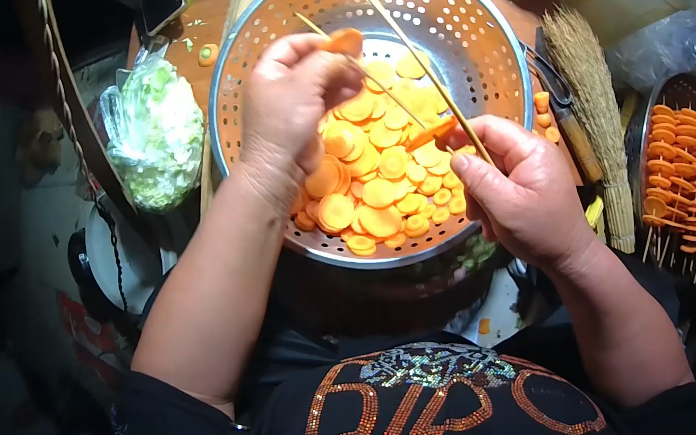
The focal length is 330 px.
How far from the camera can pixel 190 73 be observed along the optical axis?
0.423m

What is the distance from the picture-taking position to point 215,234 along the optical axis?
0.215 m

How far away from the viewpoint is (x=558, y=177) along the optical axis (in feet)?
0.549

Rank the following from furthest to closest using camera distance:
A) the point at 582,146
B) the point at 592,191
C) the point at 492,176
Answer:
the point at 592,191, the point at 582,146, the point at 492,176

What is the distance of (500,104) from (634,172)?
0.782 ft

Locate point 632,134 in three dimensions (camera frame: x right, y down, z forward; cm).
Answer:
(40.5, -11.7, 32.4)

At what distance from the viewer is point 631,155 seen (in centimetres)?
32.5

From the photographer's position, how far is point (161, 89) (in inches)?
14.29

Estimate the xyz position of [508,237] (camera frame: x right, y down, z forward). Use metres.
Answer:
(0.099, 0.013, 0.185)

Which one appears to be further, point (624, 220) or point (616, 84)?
point (616, 84)

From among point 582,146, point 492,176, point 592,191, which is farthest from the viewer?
point 592,191

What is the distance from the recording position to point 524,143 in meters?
0.182

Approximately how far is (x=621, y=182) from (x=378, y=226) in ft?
1.106

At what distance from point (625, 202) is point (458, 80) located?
291 mm

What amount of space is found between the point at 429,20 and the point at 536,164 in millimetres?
260

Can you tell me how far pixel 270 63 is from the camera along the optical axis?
23.2 centimetres

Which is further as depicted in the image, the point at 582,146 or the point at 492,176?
the point at 582,146

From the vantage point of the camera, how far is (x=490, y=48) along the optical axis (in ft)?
0.981

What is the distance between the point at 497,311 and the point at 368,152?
53.5 cm

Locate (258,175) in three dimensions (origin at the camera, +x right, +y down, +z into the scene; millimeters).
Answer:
(-61, -28, 217)

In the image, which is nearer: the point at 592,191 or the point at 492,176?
the point at 492,176

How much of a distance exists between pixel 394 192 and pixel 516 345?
267 mm

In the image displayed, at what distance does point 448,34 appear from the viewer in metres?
0.337
